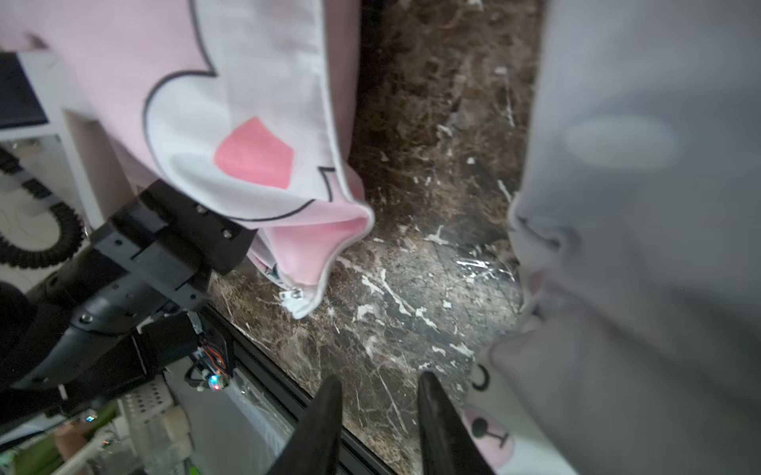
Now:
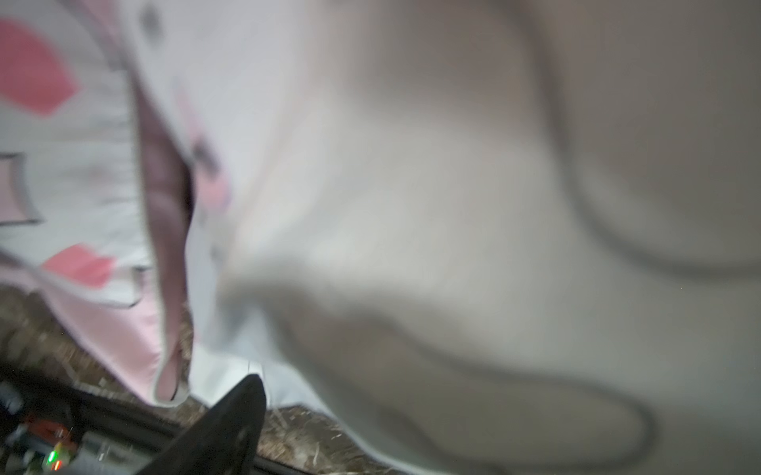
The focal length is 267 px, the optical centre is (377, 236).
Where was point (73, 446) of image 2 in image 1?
[226, 376]
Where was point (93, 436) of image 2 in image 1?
[240, 371]
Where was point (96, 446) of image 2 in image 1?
[241, 380]
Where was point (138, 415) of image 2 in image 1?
[270, 365]
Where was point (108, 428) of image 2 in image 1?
[249, 368]
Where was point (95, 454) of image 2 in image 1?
[240, 387]
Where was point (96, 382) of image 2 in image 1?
[244, 325]
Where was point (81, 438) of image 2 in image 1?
[232, 370]
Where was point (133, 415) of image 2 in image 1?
[266, 363]
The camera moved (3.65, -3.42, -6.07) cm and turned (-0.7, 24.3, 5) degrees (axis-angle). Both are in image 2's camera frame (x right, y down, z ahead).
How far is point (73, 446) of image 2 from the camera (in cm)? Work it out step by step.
In image 1: (226, 376)
Lens distortion: small, but non-square pixels can throw off triangulation
Depth by eye ≈ 31.1 cm
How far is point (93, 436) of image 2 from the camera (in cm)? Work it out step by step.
In image 1: (240, 371)
Lens distortion: small, but non-square pixels can throw off triangulation
Depth by eye ≈ 31.5 cm
